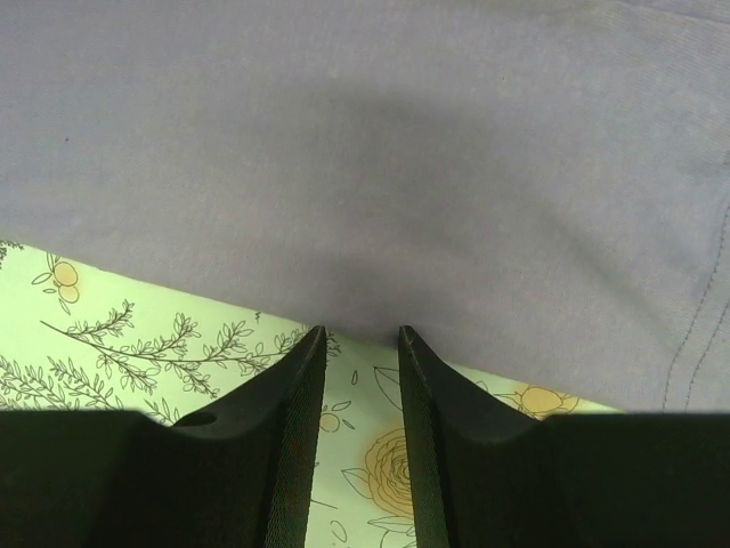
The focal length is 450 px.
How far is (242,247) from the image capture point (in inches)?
6.06

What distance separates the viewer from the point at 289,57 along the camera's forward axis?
0.135m

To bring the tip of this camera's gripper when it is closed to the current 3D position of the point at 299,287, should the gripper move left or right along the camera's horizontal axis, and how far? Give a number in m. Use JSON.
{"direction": "left", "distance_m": 0.021}

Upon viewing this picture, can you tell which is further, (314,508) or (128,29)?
(314,508)

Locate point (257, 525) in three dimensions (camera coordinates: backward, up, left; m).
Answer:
(-0.066, -0.037, 0.016)

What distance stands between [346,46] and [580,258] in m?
0.096

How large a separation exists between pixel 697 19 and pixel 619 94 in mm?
24

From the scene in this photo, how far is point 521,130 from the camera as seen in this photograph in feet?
0.429

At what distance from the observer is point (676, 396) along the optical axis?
0.142 m

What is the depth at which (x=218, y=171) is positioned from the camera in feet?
0.483

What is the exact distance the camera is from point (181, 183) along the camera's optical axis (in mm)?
150

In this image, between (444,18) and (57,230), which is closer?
(444,18)

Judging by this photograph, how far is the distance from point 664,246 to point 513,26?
3.05 inches

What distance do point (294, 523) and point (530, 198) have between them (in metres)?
0.108

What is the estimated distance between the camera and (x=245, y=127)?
0.467 feet

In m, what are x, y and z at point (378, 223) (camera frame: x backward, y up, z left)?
(-0.145, 0.018, -0.004)

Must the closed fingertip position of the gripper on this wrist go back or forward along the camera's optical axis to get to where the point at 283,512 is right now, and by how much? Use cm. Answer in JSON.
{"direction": "back", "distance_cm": 7.4}

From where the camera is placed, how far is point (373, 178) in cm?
14.1

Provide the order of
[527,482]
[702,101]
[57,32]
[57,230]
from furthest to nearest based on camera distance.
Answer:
[57,230] > [57,32] > [702,101] > [527,482]

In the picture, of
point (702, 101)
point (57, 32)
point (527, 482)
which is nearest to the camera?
point (527, 482)

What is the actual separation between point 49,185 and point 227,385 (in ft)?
0.315

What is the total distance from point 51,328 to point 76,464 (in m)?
0.179

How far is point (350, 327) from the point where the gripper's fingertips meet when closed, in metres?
0.008

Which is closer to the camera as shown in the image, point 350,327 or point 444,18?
point 444,18

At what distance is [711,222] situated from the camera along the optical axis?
0.128 m

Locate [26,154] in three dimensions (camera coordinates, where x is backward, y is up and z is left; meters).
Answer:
(-0.156, 0.044, 0.119)

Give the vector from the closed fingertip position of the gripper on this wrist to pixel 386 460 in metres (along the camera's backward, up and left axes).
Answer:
(-0.017, -0.048, -0.009)
